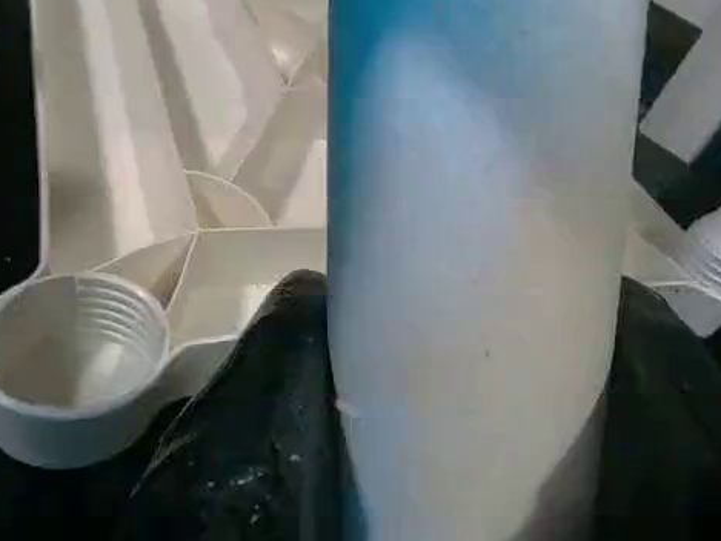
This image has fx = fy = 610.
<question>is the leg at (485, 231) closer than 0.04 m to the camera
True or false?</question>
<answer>false</answer>
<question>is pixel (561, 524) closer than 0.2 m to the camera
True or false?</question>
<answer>true</answer>
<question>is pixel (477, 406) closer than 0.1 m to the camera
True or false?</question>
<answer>true</answer>
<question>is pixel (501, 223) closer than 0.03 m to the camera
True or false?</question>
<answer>false</answer>
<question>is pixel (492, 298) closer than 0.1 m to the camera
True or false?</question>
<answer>true</answer>
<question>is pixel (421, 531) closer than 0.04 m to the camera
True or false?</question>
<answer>false</answer>
